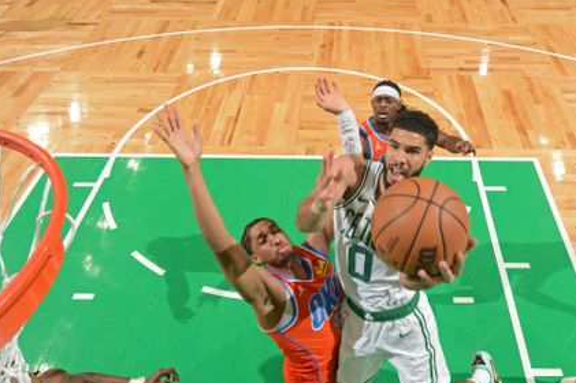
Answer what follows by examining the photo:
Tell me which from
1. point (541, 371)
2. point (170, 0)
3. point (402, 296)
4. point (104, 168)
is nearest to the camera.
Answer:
point (402, 296)

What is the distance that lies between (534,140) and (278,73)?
3.02 meters

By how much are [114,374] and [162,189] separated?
1.96m

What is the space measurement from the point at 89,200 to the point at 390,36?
441 centimetres

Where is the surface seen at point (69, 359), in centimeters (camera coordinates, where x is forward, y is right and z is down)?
(428, -141, 109)

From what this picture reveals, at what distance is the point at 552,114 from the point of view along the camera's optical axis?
6.38 metres

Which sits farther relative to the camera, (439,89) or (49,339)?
(439,89)

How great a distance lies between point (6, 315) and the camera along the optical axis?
2.06m

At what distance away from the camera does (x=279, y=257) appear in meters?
2.93

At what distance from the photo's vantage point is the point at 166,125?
2.49 meters

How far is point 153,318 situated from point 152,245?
30.2 inches

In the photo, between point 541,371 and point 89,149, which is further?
point 89,149

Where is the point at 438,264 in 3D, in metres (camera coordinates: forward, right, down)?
(2.45, 0.60, 0.29)

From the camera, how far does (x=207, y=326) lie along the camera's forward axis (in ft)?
14.6

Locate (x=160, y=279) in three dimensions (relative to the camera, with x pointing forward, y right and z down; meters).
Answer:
(4.83, -0.94, 0.66)

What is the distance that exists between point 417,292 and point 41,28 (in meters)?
7.42

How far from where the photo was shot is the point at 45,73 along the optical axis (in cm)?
758

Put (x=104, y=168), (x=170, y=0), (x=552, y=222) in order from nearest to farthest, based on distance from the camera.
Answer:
(x=552, y=222) → (x=104, y=168) → (x=170, y=0)

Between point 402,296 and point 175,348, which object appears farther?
point 175,348

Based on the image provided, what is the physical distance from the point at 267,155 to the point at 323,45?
8.09ft

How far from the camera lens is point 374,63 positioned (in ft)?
24.2

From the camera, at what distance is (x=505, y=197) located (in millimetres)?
5328

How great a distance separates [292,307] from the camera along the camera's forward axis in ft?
9.43
